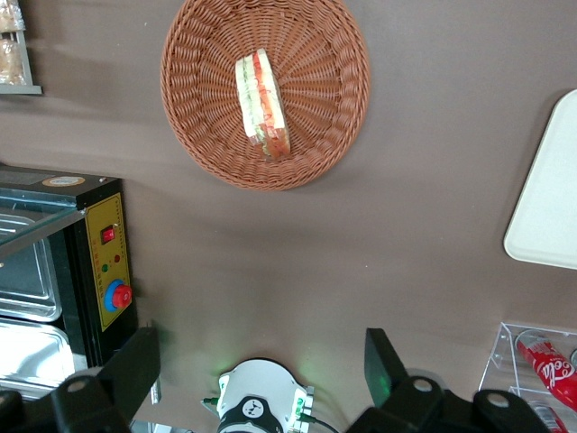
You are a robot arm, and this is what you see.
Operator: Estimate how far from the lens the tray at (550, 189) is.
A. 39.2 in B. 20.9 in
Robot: B
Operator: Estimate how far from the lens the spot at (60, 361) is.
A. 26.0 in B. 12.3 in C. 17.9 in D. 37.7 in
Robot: A
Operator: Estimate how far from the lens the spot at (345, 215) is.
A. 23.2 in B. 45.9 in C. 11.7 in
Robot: A
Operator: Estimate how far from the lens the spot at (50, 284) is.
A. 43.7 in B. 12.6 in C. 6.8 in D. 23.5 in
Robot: D
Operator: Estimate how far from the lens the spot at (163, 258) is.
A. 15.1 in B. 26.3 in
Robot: B
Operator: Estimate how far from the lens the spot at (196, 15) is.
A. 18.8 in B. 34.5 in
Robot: A
